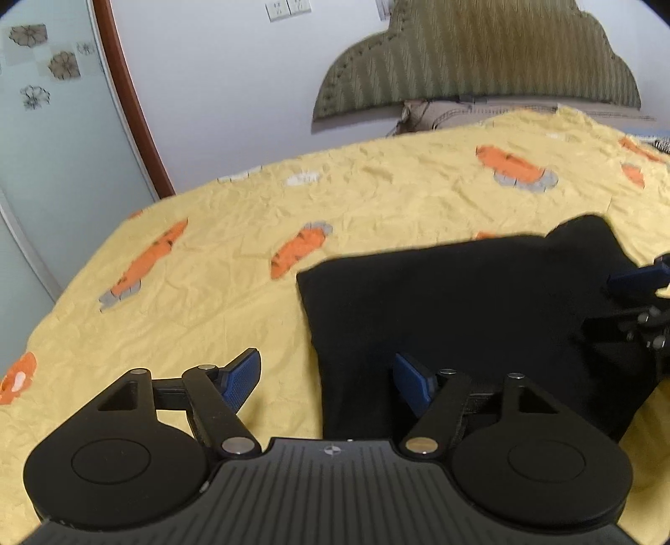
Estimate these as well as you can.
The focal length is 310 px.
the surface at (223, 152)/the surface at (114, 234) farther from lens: surface at (223, 152)
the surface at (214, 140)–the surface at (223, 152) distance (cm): 6.9
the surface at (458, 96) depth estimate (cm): 109.3
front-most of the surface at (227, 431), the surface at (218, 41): surface at (227, 431)
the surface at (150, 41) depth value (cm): 84.0
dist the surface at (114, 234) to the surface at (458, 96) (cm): 131.2
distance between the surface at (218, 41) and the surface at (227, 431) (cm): 136.1
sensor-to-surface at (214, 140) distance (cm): 114.3
